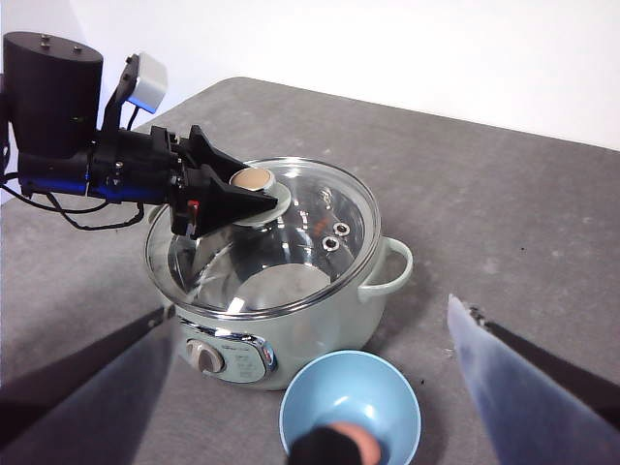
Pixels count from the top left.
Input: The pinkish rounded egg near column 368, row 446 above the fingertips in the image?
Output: No.
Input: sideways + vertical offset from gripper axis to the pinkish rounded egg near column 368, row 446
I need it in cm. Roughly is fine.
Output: right by 4; down by 24
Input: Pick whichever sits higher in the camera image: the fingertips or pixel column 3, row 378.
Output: The fingertips.
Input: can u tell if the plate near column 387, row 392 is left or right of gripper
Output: right
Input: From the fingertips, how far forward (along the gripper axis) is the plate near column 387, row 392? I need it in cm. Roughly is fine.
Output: 21
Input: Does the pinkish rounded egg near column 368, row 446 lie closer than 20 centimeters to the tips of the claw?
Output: No.
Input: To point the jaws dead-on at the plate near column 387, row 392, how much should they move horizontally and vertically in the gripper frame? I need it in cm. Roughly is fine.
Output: right by 7; down by 22
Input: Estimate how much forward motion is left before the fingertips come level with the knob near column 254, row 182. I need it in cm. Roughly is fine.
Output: 28
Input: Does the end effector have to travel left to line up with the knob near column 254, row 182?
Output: Yes.
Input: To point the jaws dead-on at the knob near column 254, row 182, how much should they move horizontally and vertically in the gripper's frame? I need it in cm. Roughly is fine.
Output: left by 6; down by 3
